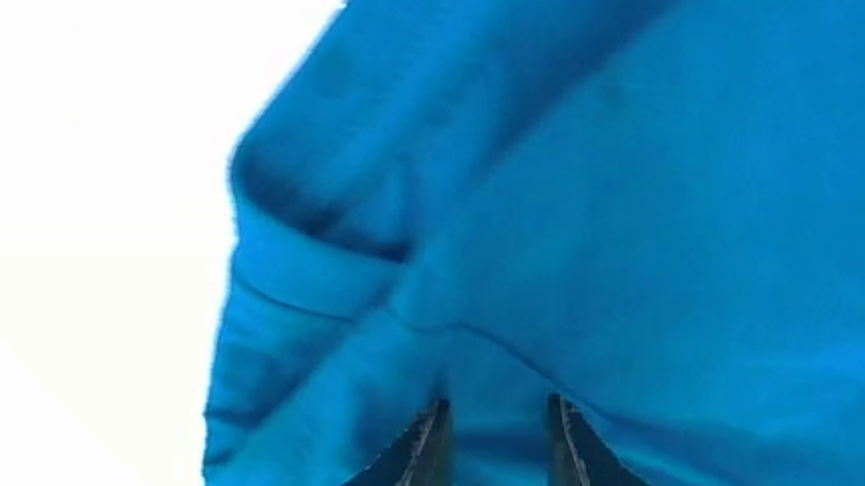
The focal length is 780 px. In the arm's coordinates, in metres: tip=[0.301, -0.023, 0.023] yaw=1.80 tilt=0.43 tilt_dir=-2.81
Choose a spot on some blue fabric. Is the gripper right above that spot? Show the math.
Blue fabric: pixel (728, 144)
Where the gripper would land: (497, 400)
Gap right in the picture ≈ 0.041 m
Gap up in the picture ≈ 0.051 m
Picture right, in the arm's axes = (cos(yaw), sin(yaw)) = (cos(1.80), sin(1.80)) = (-0.227, 0.974)
Picture up, in the arm's axes = (-sin(yaw), cos(yaw)) = (-0.974, -0.227)
Move = gap right × picture right + gap up × picture up = 0.041 × (-0.227, 0.974) + 0.051 × (-0.974, -0.227) = (-0.059, 0.028) m
Goal = tip + move = (0.301, -0.023) + (-0.059, 0.028) = (0.242, 0.005) m
Length of the move = √((-0.059)² + 0.028²) = 0.065 m
Lined up (within 0.02 m)? 0.065 ≥ 0.02, so no
